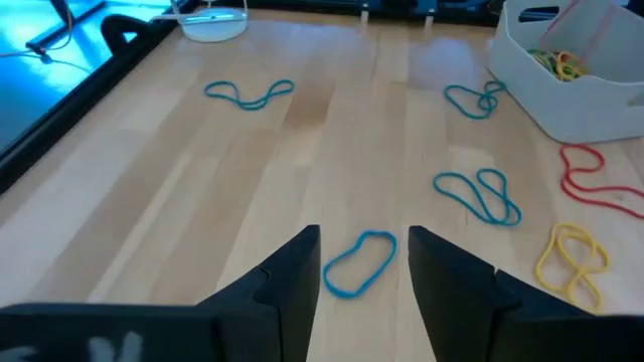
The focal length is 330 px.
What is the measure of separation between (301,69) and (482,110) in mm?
244

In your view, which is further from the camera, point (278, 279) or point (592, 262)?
point (592, 262)

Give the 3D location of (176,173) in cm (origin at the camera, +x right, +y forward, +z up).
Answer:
(-15.1, 33.0, 1.1)

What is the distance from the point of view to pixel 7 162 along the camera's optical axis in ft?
1.052

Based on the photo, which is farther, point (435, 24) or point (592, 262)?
point (435, 24)

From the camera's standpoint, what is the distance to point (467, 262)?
7.7 cm

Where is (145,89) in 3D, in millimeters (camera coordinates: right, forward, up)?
(-236, 425, 125)

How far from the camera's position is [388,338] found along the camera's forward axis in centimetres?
22.8

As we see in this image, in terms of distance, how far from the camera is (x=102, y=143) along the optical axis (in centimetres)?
35.9

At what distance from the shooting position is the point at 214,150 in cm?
35.2

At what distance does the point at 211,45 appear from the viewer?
0.501 m

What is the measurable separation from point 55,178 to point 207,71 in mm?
225

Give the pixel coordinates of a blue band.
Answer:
(359, 263)

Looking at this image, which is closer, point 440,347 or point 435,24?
point 440,347

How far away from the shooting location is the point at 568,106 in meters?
0.331

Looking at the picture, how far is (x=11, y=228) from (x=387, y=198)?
1.117ft

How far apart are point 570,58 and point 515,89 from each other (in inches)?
3.63

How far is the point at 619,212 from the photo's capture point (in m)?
0.299
